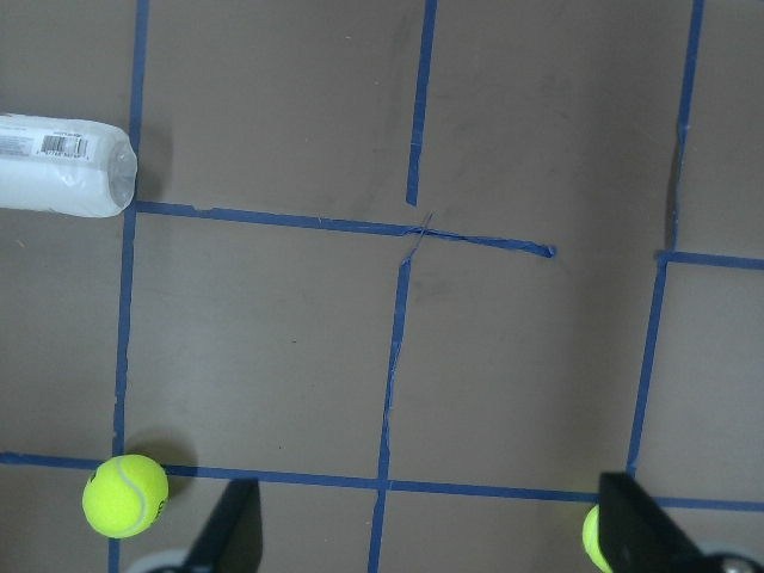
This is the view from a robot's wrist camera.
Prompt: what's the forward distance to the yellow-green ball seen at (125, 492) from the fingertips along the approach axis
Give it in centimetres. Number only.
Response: 27.7

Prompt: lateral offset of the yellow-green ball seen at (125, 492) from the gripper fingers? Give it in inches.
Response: 8.9 left

